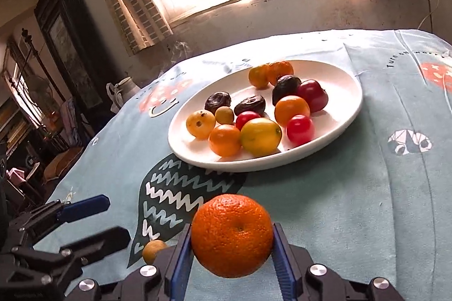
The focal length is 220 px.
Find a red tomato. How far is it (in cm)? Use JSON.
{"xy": [300, 129], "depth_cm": 19.3}
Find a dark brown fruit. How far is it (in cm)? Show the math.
Pixel: (255, 104)
Edge pixels: (236, 105), (265, 105)
Apparent size = 265 - 236 = 29 px
Physical size ≈ 3.7 cm
Distance = focal length · physical size / apparent size = 220 · 3.7 / 29 = 28.1 cm
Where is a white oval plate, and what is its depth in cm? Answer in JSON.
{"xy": [343, 90], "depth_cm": 23.4}
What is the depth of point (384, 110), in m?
0.196
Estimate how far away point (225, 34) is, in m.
0.989
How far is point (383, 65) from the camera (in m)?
0.249
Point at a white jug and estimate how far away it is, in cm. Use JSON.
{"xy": [120, 93], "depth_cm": 96.4}
